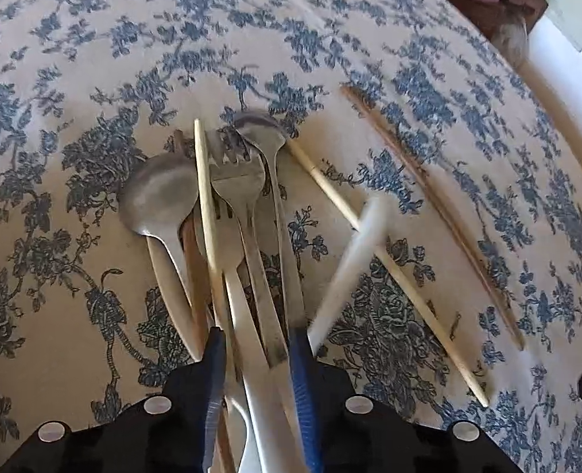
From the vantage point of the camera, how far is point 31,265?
0.141 metres

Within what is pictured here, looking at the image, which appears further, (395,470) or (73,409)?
(73,409)

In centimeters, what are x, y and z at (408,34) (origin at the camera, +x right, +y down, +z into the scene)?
(11.7, -19.4, 28.8)

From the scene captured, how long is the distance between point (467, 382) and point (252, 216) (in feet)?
0.482

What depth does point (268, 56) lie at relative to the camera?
0.229m

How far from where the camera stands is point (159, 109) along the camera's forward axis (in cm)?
19.1

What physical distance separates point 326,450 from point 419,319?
0.124 m

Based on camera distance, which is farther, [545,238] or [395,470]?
[545,238]

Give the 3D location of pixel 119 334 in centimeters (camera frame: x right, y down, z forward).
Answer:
(-7.6, 4.4, 14.0)

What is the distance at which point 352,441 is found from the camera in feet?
0.227

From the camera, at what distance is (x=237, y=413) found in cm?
11.8

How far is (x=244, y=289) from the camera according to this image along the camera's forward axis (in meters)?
0.150

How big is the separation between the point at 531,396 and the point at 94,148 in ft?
1.009

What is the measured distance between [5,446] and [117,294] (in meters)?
0.101

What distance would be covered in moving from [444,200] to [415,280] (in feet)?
0.202

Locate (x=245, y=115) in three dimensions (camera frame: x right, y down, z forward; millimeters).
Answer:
(-26, -72, 201)

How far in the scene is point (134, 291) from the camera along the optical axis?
0.489 feet

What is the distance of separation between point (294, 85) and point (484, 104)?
18.1 centimetres

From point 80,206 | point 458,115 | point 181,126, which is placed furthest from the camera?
point 458,115

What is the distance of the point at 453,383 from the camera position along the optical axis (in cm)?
16.6

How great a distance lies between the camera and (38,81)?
0.602 feet

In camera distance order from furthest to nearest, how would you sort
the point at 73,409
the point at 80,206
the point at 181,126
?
the point at 181,126
the point at 80,206
the point at 73,409

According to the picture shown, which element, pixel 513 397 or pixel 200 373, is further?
pixel 513 397
